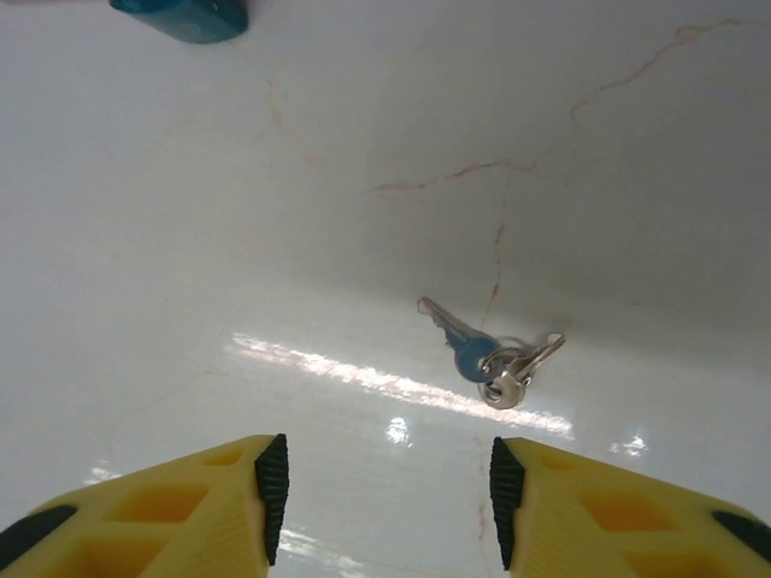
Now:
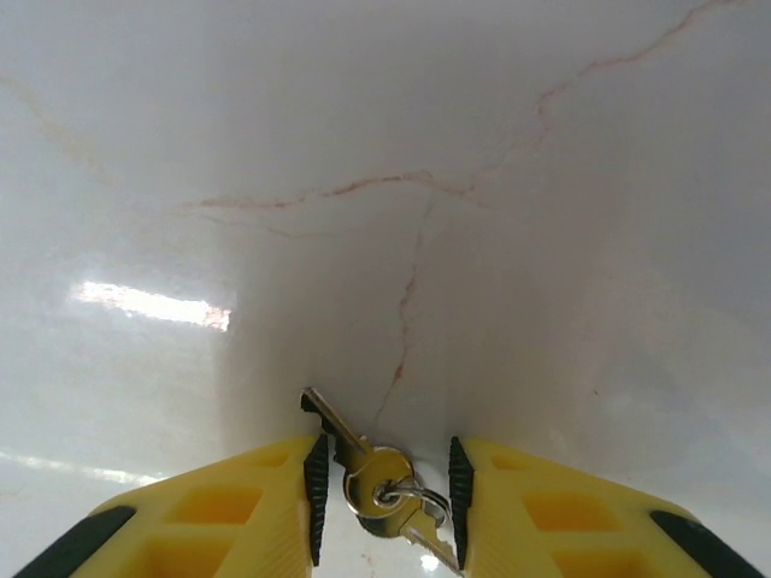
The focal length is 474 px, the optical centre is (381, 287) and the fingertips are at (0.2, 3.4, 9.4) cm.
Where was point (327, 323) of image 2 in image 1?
[446, 257]
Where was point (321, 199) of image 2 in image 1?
[445, 180]
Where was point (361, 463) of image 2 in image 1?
[464, 347]
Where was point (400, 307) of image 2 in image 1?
[495, 245]
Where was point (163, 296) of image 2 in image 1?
[353, 245]
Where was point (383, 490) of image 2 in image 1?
[482, 364]
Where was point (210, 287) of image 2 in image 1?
[380, 238]
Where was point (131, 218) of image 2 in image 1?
[339, 199]
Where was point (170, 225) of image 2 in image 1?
[360, 202]
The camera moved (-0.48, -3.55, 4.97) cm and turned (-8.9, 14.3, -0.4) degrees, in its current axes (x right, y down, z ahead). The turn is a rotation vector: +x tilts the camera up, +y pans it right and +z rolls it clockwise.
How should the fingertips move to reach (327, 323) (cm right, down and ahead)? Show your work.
Same point in image 1: (446, 257)
Lens distortion: small
With the camera's turn undone = (446, 257) rotated by (8.9, -14.3, 0.4) degrees = (327, 182)
Shift in y = 182 − 323 = -141 px
Pixels from centre = 182 − 287 = -105 px
Depth = (focal length × move down − pixels from centre × move ahead) / shift = (474 × (-3.55) − (-105) × 4.97) / (-141) = (-1682.7 − (-521.85)) / (-141) = -1160.85 / (-141) = 8.2 cm
Right of the camera = (x − centre x) × depth / focal length = (327 − 381) × 8.2 / 474 = -0.9 cm
Down from the camera = (y − centre y) × depth / focal length = (323 − 287) × 8.2 / 474 = 0.6 cm
Offset = (right, down, depth) − fingertips = (-0.9, 0.6, 8.2) − (0.2, 3.4, 9.4) = (-1.1, -2.8, -1.2) cm
Between the fingers? no
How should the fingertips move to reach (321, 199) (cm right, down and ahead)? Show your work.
Same point in image 1: (445, 180)
Lens distortion: small
With the camera's turn undone = (445, 180) rotated by (8.9, -14.3, 0.4) degrees = (327, 99)
Shift in y = 99 − 199 = -100 px
Pixels from centre = 99 − 287 = -188 px
Depth = (focal length × move down − pixels from centre × move ahead) / shift = (474 × (-3.55) − (-188) × 4.97) / (-100) = (-1682.7 − (-934.36)) / (-100) = -748.34 / (-100) = 7.5 cm
Right of the camera = (x − centre x) × depth / focal length = (321 − 381) × 7.5 / 474 = -0.9 cm
Down from the camera = (y − centre y) × depth / focal length = (199 − 287) × 7.5 / 474 = -1.4 cm
Offset = (right, down, depth) − fingertips = (-0.9, -1.4, 7.5) − (0.2, 3.4, 9.4) = (-1.1, -4.8, -1.9) cm
Between the fingers? no
